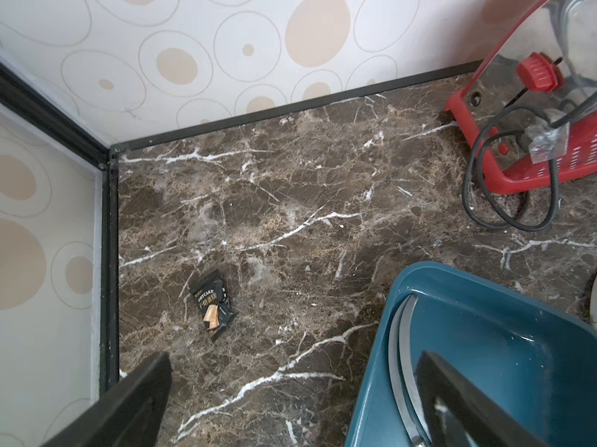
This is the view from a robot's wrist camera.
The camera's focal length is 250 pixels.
Operator: Find the depth of the teal storage tray at [502, 337]. (in meters) Just the number.
Robot: 0.342
Operator: Which is more close to camera, the point at [77, 142] or the snack packet at [212, 306]?
Robot: snack packet at [212, 306]
Operator: Does the point at [233, 358] appear deeper in the image than the point at [320, 178]? Yes or no?
Robot: No
Operator: How far is the point at [133, 388] from me, looking through this camera in meters? Just the number.
Robot: 0.073
Operator: What distance is the point at [24, 72] from the camera at in meters? Just the number.
Robot: 0.334
Operator: How far does the point at [316, 184] lie from the point of view of this shot in meters? Just the number.
Robot: 0.422
Operator: How far do you reckon the snack packet at [212, 306] is from the teal storage tray at [502, 337] in meters? Just the number.
Robot: 0.396
Operator: What distance separates the point at [120, 112] from the camera in meters? Just the number.
Robot: 0.425
